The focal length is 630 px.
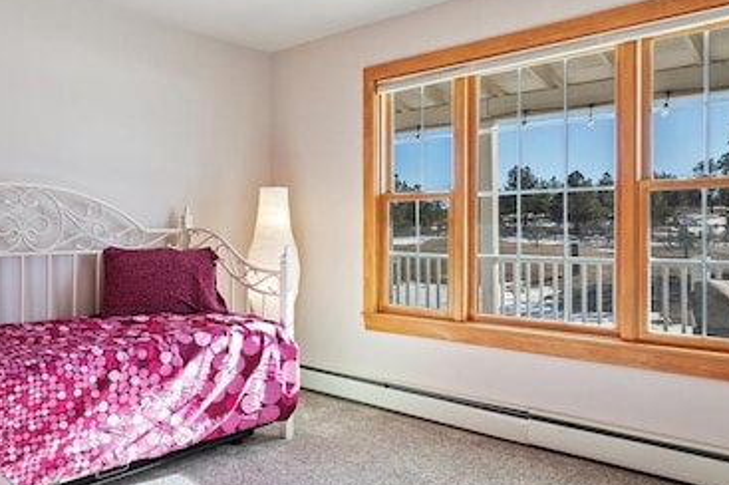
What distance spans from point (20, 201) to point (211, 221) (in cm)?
115

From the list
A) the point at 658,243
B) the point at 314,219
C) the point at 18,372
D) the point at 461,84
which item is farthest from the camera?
the point at 314,219

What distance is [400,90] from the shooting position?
3.69m

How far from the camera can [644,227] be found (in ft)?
9.33

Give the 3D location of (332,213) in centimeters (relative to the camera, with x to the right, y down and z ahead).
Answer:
(-21, -18, 399)

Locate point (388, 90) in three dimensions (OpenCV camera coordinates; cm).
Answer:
(14, -89, 371)

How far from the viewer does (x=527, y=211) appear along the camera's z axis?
3.29 meters

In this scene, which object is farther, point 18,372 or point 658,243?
point 658,243

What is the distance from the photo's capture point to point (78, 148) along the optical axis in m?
3.30

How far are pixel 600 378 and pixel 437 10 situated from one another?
2.08 m

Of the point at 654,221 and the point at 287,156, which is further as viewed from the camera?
the point at 287,156

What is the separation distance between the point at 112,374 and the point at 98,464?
34 cm

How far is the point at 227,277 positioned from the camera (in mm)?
4023

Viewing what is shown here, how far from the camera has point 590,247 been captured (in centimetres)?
305

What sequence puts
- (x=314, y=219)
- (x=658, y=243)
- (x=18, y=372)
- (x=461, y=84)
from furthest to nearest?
1. (x=314, y=219)
2. (x=461, y=84)
3. (x=658, y=243)
4. (x=18, y=372)

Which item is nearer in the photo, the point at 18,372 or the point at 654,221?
the point at 18,372

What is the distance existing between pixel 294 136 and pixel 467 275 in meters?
1.55

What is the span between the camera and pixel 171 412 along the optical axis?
2.60 m

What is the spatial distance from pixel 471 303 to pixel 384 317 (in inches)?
21.4

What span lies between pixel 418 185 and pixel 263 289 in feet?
3.57

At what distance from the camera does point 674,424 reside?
270 centimetres

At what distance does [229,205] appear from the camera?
4.08 metres

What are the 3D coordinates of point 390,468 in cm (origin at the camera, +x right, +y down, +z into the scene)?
(11, 97, 274)
